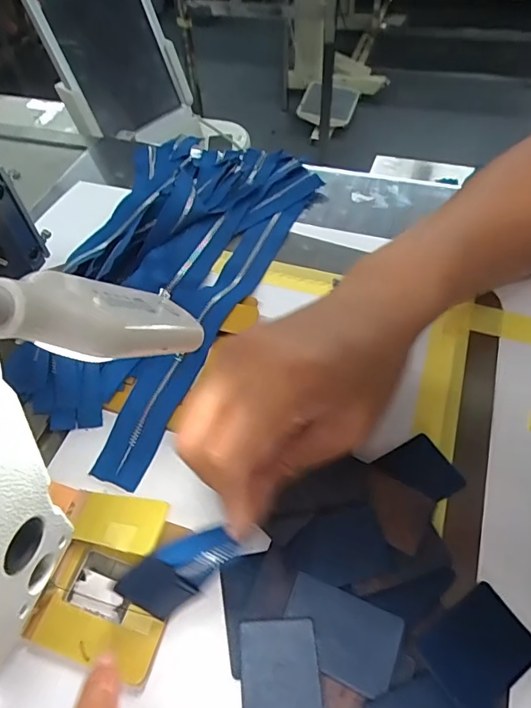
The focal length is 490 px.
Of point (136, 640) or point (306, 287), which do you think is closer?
point (136, 640)

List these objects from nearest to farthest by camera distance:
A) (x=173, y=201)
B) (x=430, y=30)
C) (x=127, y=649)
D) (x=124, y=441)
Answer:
(x=127, y=649)
(x=124, y=441)
(x=173, y=201)
(x=430, y=30)

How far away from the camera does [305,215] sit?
411mm

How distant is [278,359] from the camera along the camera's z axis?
0.20 metres

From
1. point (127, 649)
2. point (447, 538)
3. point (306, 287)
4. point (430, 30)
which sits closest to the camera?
point (127, 649)

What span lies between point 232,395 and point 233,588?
0.11m

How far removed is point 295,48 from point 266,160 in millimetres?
1930

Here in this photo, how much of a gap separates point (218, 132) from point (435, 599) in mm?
631

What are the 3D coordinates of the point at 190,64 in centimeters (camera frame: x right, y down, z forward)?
(-29.3, -113.5, 185.3)

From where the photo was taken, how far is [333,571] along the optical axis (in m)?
0.25

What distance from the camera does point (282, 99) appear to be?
2.06 metres

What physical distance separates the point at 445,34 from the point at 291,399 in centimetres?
273.7

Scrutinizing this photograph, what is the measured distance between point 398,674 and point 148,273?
0.27 m

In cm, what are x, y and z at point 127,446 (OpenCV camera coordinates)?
(-8.3, 5.5, 29.1)

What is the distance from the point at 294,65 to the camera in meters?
2.19

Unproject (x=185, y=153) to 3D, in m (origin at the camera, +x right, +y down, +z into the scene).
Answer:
(-0.079, -0.196, 0.465)

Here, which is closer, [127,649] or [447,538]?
[127,649]

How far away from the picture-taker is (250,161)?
0.45 meters

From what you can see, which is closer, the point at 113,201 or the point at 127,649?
the point at 127,649

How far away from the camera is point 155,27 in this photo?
0.60m

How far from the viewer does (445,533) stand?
0.26 m

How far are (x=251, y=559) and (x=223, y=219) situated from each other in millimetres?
263

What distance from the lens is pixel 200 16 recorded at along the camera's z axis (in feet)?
6.19
